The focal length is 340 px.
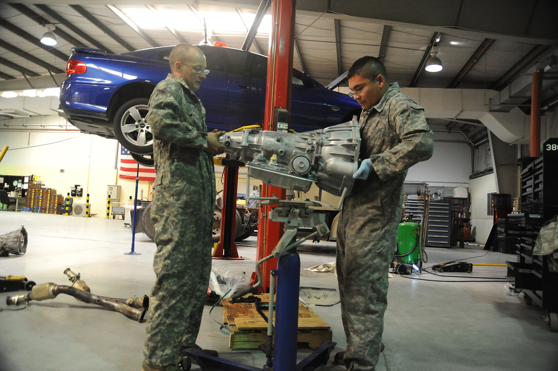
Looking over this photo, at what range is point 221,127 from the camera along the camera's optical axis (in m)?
4.25

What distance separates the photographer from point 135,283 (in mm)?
3424

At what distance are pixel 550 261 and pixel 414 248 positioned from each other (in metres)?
2.68

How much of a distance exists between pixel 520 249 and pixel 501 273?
269cm

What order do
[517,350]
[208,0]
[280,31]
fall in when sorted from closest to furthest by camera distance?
[517,350], [280,31], [208,0]

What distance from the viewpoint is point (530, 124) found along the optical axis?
9.04 m

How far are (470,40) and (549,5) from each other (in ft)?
11.2

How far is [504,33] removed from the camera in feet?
15.3

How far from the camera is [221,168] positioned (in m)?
14.8

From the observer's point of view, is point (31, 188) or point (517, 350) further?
point (31, 188)

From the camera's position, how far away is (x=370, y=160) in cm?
159

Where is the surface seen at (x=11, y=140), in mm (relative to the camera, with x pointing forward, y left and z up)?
(17109, 13634, 2319)

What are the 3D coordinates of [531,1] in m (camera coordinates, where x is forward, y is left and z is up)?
(4.52, -3.40, 2.48)

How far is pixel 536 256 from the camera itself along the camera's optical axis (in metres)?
2.98

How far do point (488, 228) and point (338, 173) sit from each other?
12.1 meters

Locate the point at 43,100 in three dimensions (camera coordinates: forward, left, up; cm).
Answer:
(1339, 941, 338)

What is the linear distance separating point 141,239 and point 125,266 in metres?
3.45

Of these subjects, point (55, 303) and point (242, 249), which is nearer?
point (55, 303)

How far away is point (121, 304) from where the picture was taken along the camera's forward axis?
2.49 metres

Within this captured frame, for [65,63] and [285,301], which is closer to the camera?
[285,301]

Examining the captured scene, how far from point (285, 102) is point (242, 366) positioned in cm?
222

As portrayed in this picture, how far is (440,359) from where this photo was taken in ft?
6.69

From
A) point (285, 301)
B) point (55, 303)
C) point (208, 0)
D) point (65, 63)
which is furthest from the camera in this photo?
point (65, 63)
